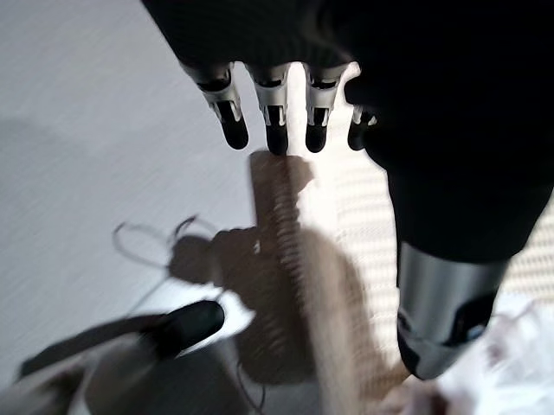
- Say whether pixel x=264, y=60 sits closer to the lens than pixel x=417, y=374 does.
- Yes.
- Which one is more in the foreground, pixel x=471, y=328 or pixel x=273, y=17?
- Pixel x=273, y=17.
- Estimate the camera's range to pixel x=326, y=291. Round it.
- Around 27 cm.
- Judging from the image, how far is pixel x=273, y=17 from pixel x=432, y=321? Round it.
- Around 11 cm.
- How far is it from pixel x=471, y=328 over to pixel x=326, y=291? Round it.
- Around 18 cm.
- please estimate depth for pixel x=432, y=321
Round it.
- Around 10 cm.
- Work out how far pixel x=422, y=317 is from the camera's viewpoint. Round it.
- Around 10 cm.
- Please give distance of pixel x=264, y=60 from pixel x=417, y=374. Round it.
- Around 14 cm.
